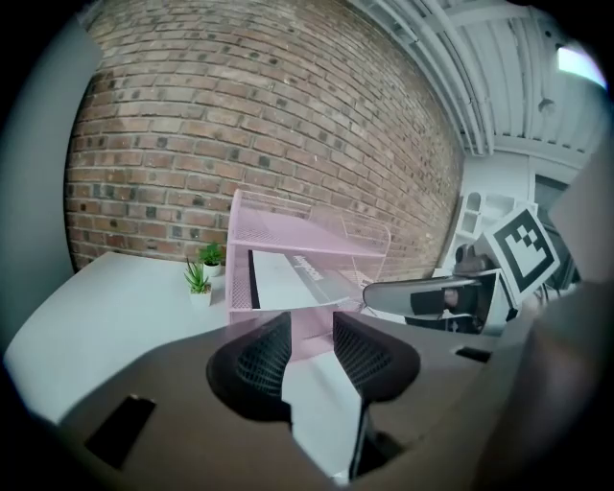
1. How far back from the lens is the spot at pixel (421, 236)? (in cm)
About 113.9 cm.
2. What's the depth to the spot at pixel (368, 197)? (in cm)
70.1 cm, roughly.
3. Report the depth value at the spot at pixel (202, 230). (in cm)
The camera is 43.3 cm from the spot at pixel (202, 230).
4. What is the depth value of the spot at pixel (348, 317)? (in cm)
8.1 cm, roughly.
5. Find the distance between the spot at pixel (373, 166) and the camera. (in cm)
Around 65.1 cm.
